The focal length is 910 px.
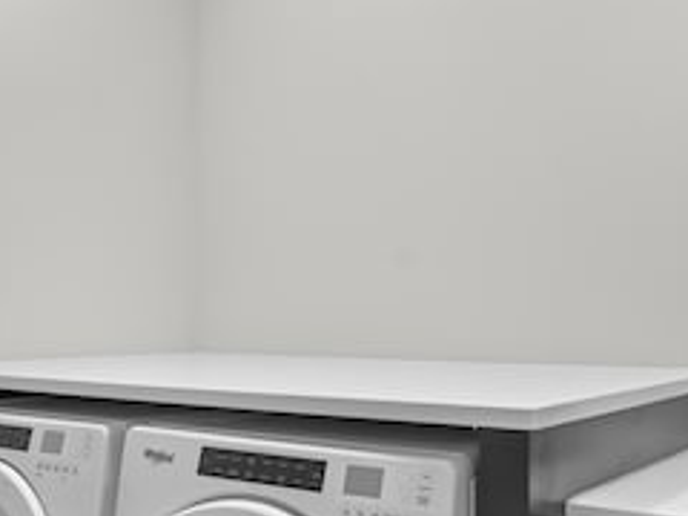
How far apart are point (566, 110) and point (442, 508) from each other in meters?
1.17

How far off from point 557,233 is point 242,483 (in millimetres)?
1001

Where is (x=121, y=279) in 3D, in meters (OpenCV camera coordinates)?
(-0.59, 0.07, 2.66)

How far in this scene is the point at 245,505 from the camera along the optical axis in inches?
55.1

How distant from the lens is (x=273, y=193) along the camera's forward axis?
8.82ft

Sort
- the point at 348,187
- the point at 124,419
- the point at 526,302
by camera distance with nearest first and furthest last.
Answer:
the point at 124,419 < the point at 526,302 < the point at 348,187

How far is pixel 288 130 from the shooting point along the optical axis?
267cm

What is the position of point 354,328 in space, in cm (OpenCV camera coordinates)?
(4, 19, 246)

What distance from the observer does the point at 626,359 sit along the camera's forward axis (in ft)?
6.38

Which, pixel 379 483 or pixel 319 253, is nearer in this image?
pixel 379 483

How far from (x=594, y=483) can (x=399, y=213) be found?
1.15 m

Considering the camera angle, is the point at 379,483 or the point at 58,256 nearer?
the point at 379,483

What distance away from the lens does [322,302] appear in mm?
2544

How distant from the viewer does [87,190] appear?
8.55 feet

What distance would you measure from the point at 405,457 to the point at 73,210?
1.56m

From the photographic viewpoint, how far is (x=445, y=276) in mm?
2284

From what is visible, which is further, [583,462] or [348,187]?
[348,187]

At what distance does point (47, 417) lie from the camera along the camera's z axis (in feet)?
6.05

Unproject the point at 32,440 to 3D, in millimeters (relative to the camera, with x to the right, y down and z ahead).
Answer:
(-556, 342, 1794)

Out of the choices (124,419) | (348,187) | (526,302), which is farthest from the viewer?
(348,187)

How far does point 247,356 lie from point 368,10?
99 cm

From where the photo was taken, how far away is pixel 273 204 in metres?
2.68

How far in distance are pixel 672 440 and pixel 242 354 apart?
1373mm
